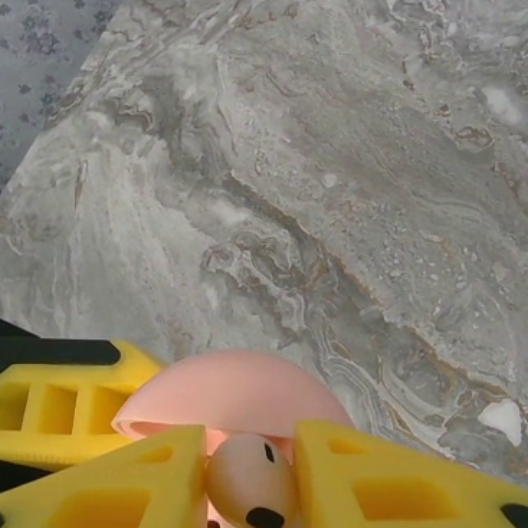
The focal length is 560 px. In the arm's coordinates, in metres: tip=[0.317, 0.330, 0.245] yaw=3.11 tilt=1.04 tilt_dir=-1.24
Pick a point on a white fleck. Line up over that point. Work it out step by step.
White fleck: pixel (499, 415)
Going straight down, the gripper lands at: (251, 447)
Gap right in the picture ≈ 0.007 m
Gap up in the picture ≈ 0.036 m
Picture right, in the arm's axes = (cos(yaw), sin(yaw)) = (cos(3.11), sin(3.11)) = (-1.000, 0.032)
Picture up, in the arm's axes = (-sin(yaw), cos(yaw)) = (-0.032, -1.000)
Move = gap right · picture right + gap up · picture up = 0.007 · (-1.000, 0.032) + 0.036 · (-0.032, -1.000) = (-0.008, -0.036) m
Goal = tip + move = (0.317, 0.330) + (-0.008, -0.036) = (0.309, 0.294) m
Distance to move = √((-0.008)² + (-0.036)²) = 0.037 m
Lined up to begin with (within 0.02 m)? 0.037 ≥ 0.02, so no
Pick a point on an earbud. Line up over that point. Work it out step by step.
Earbud: pixel (251, 486)
Going straight down, the gripper lands at: (251, 447)
Gap right in the picture ≈ 0.005 m
Gap up in the picture ≈ -0.006 m
Picture right, in the arm's axes = (cos(yaw), sin(yaw)) = (cos(3.11), sin(3.11)) = (-1.000, 0.032)
Picture up, in the arm's axes = (-sin(yaw), cos(yaw)) = (-0.032, -1.000)
Move = gap right · picture right + gap up · picture up = 0.005 · (-1.000, 0.032) + (-0.006) · (-0.032, -1.000) = (-0.005, 0.006) m
Goal = tip + move = (0.317, 0.330) + (-0.005, 0.006) = (0.312, 0.336) m
Distance to move = √((-0.005)² + 0.006²) = 0.008 m
Lined up to begin with (within 0.02 m)? 0.008 < 0.02, so yes
